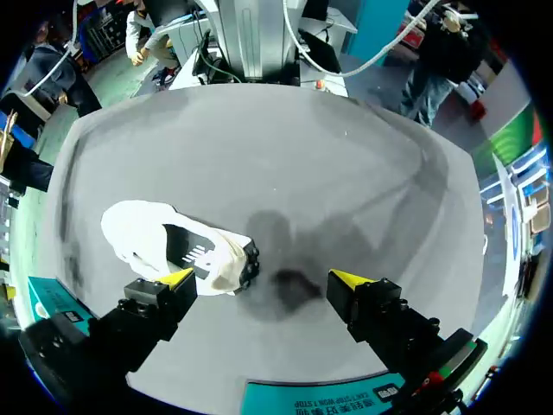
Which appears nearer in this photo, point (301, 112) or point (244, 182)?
point (244, 182)

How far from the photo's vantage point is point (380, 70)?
4.745ft

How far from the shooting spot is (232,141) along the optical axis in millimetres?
322

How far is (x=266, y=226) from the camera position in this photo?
0.29m

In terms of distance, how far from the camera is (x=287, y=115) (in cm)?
33.8

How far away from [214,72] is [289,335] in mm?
962

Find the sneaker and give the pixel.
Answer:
[165,243]

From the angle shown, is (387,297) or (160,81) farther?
(160,81)

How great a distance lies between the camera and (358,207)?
0.975 ft

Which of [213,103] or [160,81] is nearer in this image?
[213,103]

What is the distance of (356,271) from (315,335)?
0.424 feet

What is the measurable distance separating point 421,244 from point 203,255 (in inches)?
16.15

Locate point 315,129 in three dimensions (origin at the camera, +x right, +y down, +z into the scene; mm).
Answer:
(89, -154, 331)

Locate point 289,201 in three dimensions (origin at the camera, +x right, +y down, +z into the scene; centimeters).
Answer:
(3.0, -1.0, 29.8)

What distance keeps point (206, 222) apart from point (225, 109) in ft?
0.78

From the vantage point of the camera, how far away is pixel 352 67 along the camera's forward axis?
1382 mm

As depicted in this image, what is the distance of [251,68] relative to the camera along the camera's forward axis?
571 millimetres

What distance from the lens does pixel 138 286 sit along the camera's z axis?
6.3 cm
